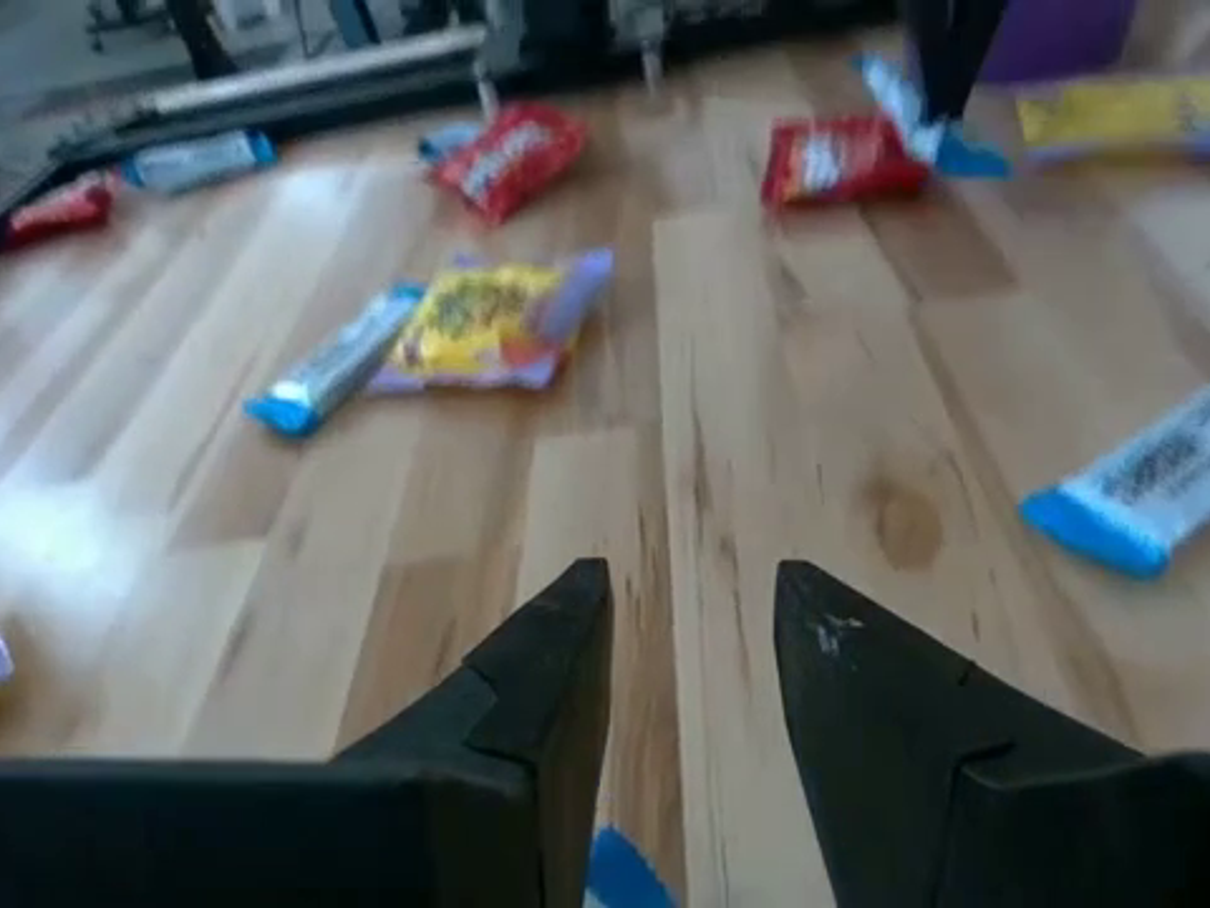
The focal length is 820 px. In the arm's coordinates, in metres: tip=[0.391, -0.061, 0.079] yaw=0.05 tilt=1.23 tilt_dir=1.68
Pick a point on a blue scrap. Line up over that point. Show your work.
Blue scrap: at (621, 868)
Going straight down, the gripper lands at: (757, 881)
Gap right in the picture ≈ -0.025 m
Gap up in the picture ≈ -0.003 m
Picture right, in the arm's axes = (cos(yaw), sin(yaw)) = (cos(0.05), sin(0.05)) = (0.999, 0.050)
Picture up, in the arm's axes = (-sin(yaw), cos(yaw)) = (-0.050, 0.999)
Move = gap right · picture right + gap up · picture up = -0.025 · (0.999, 0.050) + (-0.003) · (-0.050, 0.999) = (-0.025, -0.004) m
Goal = tip + move = (0.391, -0.061) + (-0.025, -0.004) = (0.366, -0.065) m
Length of the move = √((-0.025)² + (-0.004)²) = 0.025 m
Lined up to begin with (within 0.02 m)? 0.025 ≥ 0.02, so no
